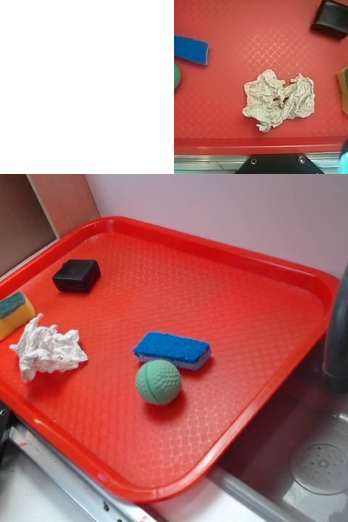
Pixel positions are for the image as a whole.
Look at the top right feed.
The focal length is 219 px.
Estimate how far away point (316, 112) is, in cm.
29.4
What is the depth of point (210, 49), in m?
0.302
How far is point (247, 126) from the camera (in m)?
0.291
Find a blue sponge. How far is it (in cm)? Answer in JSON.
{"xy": [182, 48], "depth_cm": 28.8}
